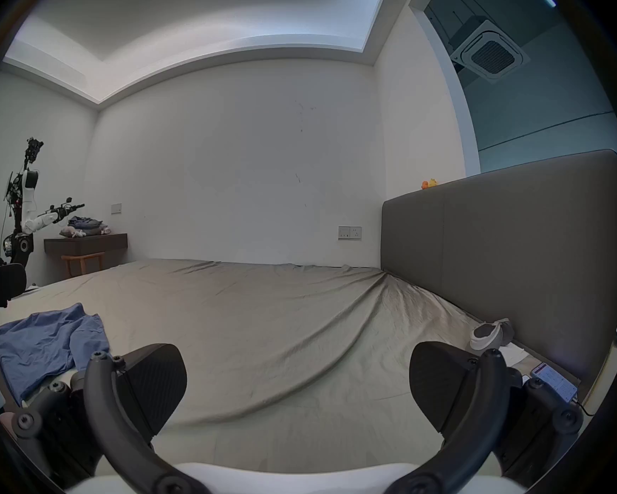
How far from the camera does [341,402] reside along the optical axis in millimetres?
270

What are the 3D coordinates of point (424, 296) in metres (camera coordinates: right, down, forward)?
(0.517, 0.218, 0.784)

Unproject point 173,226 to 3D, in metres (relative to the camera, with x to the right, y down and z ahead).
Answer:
(-1.098, -0.168, 1.388)

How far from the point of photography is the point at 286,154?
1382 millimetres

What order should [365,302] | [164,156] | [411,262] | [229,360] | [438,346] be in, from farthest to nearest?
[164,156] → [411,262] → [365,302] → [229,360] → [438,346]

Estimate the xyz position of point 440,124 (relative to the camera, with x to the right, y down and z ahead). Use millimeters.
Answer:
(649, -589, 719)

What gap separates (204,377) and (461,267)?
0.844 m

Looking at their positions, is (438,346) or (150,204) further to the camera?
(150,204)

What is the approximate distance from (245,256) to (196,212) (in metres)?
0.529

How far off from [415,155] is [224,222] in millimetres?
1371

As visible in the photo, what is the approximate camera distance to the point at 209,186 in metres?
1.374

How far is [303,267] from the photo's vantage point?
140.9cm

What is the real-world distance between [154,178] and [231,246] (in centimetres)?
96.2

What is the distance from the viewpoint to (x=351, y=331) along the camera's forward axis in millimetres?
521

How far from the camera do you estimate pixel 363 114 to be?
1.372 meters

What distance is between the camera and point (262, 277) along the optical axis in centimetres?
108.2

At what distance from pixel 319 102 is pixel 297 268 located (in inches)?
51.99

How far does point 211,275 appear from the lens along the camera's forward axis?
1056 millimetres

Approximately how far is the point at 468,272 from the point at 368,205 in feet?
3.189

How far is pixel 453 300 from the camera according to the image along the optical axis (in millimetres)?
637

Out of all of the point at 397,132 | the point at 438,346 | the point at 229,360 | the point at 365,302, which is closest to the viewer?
the point at 438,346

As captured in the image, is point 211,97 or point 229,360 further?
point 211,97

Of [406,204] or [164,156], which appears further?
[164,156]
